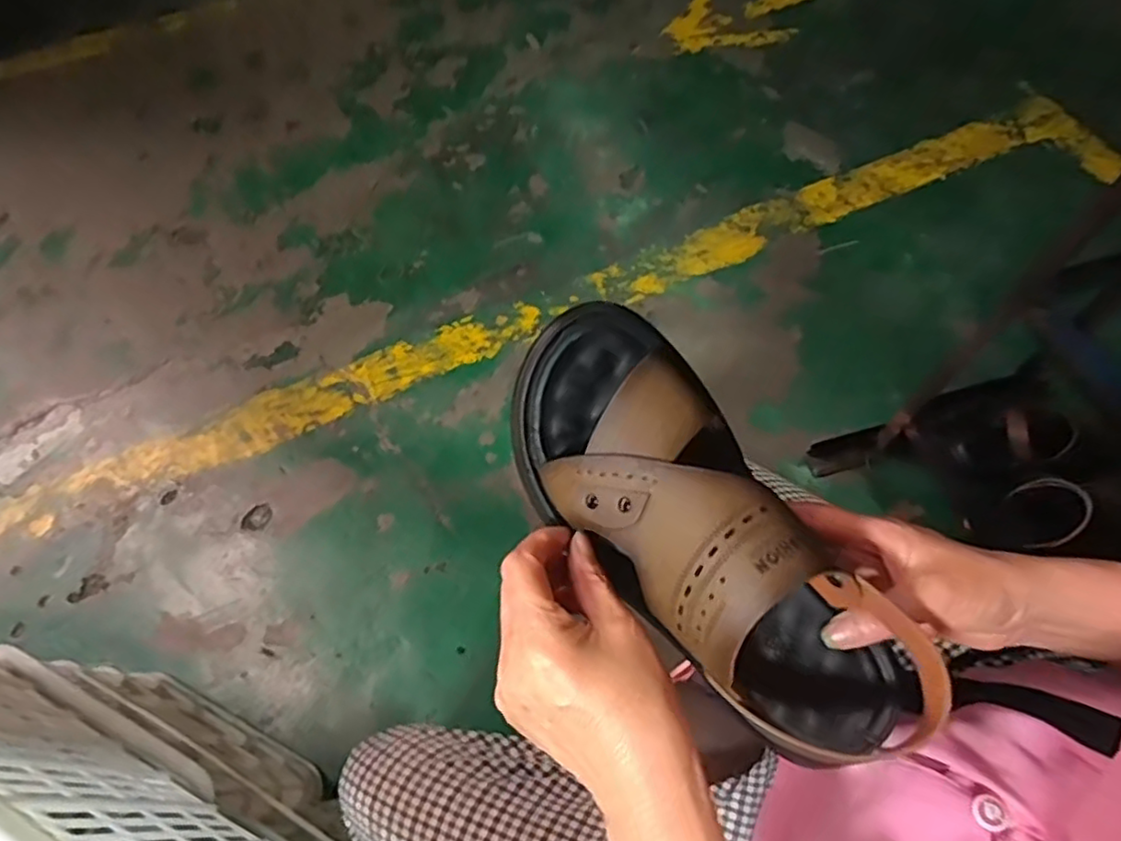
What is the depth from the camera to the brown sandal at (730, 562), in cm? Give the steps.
Opposite edges: (535, 338), (901, 754)
Actual size across the view ≈ 27.1 cm
Size in the image = √((901 - 535)² + (754 - 338)²) = 554 px
Focal length ≈ 650 px
Depth = focal length × actual size / size in the image = 650 × 27.1 / 554 = 31.8 cm
